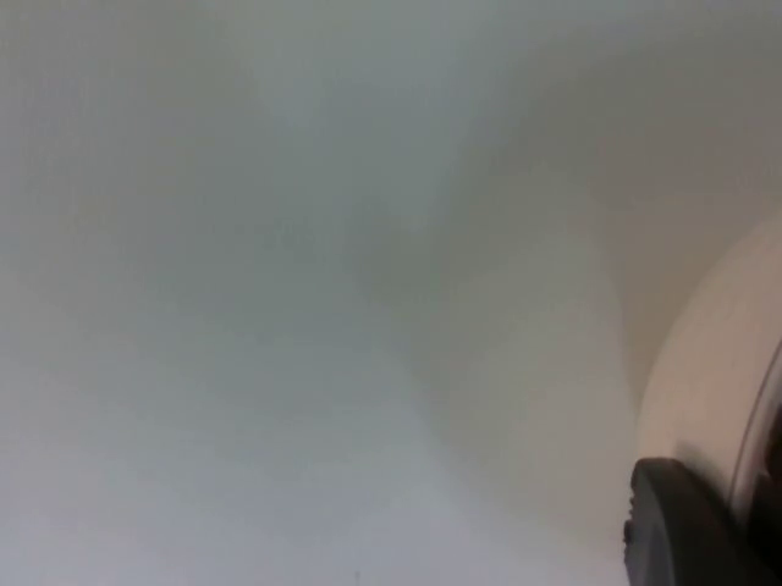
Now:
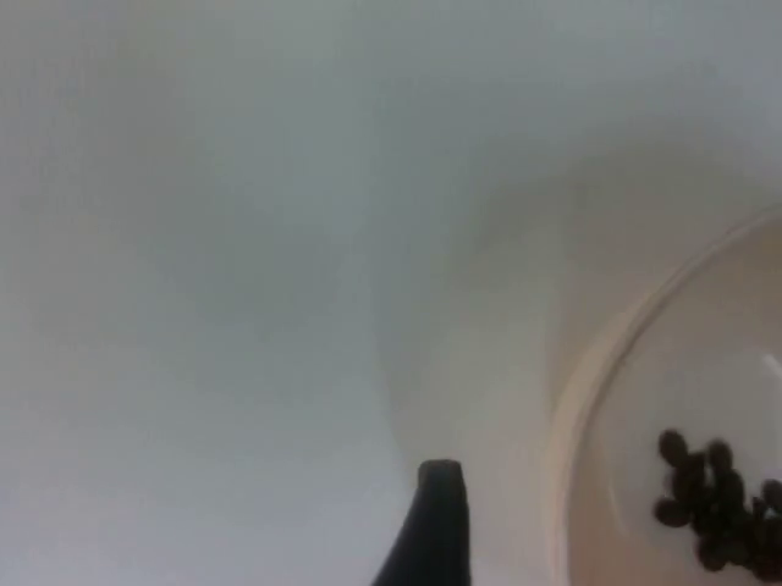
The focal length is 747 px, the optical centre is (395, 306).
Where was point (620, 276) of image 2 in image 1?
[700, 179]
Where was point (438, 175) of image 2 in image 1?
[471, 39]
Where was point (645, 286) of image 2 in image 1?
[732, 192]
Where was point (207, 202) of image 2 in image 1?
[163, 70]
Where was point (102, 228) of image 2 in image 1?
[23, 105]
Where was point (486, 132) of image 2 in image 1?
out of view
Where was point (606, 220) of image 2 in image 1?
[688, 105]
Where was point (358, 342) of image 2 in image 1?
[364, 261]
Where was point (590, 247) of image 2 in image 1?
[666, 140]
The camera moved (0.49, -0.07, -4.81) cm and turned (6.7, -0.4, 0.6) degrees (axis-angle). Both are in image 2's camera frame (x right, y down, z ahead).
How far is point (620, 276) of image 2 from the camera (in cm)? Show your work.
In image 1: (700, 179)
Lens distortion: small
With the camera's turn undone = (700, 179) rotated by (-6.7, 0.4, -0.6) degrees = (701, 264)
Parallax in x = 701 − 620 = 81 px
Pixels from centre = 701 − 395 = 306 px
Depth = (focal length × move right − pixels from centre × move ahead) / parallax = (747 × 0.49 − 306 × (-4.81)) / 81 = (366.03 − (-1471.86)) / 81 = 1837.89 / 81 = 22.7 cm
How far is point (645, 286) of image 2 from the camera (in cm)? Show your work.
In image 1: (732, 192)
Lens distortion: small
With the camera's turn undone = (732, 192) rotated by (-6.7, 0.4, -0.6) degrees = (734, 276)
Parallax in x = 734 − 645 = 89 px
Pixels from centre = 734 − 395 = 339 px
Depth = (focal length × move right − pixels from centre × move ahead) / parallax = (747 × 0.49 − 339 × (-4.81)) / 89 = (366.03 − (-1630.59)) / 89 = 1996.62 / 89 = 22.4 cm
